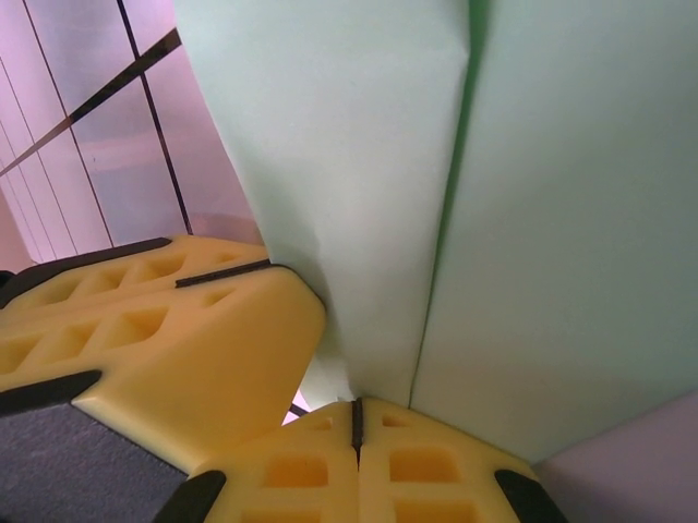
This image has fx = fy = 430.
Judging by eye, point (244, 481) is 61 millimeters from the camera.
Of point (185, 477) and point (187, 65), the more remote from the camera is point (187, 65).
Point (370, 361) appears at a camera distance of 87 millimeters.
Looking through the camera, point (199, 429) is about 69 millimeters away.
Looking through the camera, point (197, 467) is about 64 millimeters away.
The Euclidean distance from point (187, 65) to point (197, 467) measures 89 millimeters.
Point (387, 197) sits 66 millimeters from the camera.
